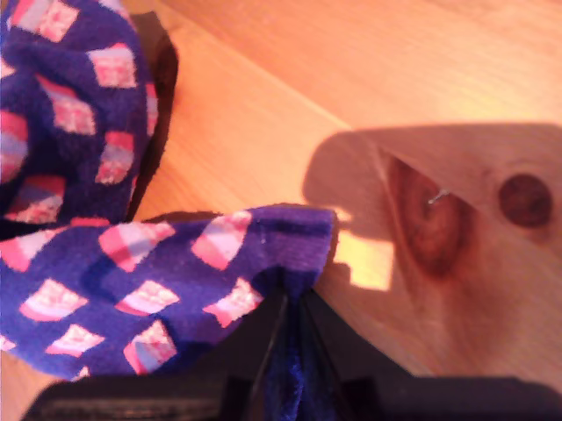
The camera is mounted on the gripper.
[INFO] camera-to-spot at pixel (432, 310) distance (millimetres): 122
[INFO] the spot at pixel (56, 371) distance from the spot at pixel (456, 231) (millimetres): 144
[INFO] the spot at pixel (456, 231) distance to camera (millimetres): 122
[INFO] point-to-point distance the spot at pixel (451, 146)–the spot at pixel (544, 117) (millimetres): 25
